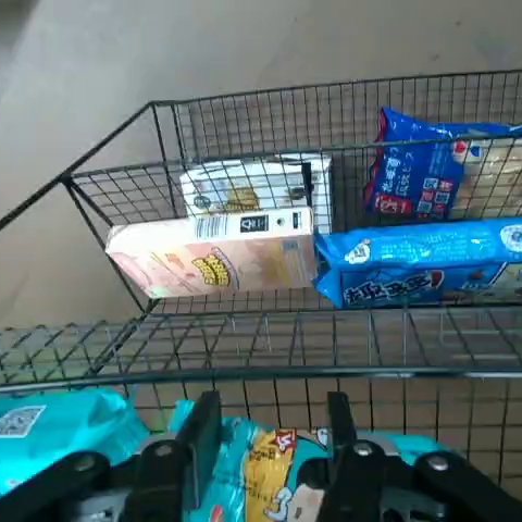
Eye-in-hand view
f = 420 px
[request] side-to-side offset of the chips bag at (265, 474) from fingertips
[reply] left 0.3 centimeters
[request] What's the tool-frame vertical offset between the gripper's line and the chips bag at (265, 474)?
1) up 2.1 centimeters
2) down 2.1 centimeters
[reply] 2) down 2.1 centimeters
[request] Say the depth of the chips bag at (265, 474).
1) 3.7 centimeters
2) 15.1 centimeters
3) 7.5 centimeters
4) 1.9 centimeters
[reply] 2) 15.1 centimeters
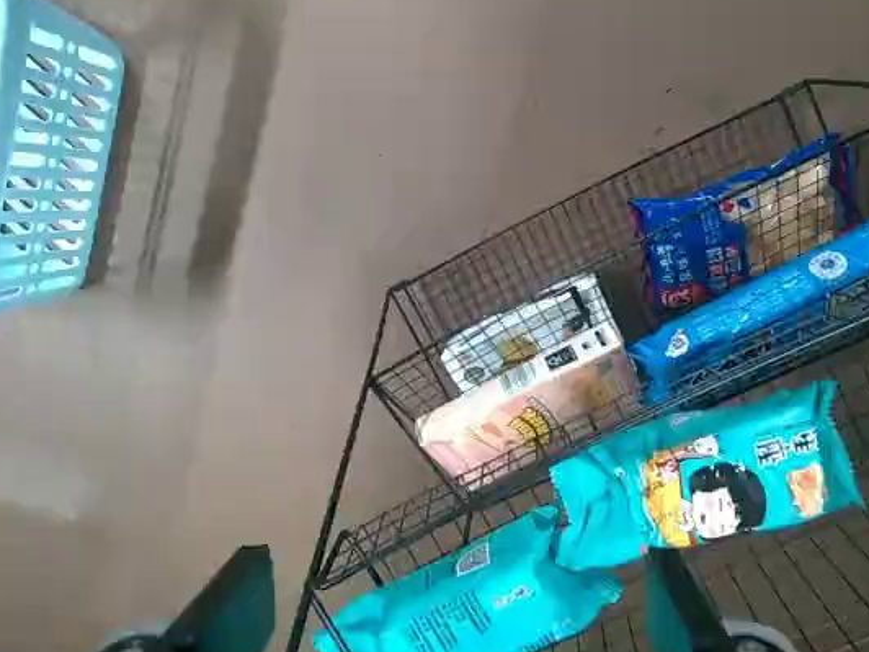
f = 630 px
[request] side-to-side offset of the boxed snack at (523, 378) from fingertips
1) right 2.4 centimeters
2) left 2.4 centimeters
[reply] 1) right 2.4 centimeters
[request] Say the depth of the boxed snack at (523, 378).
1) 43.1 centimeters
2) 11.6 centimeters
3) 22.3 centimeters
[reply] 1) 43.1 centimeters
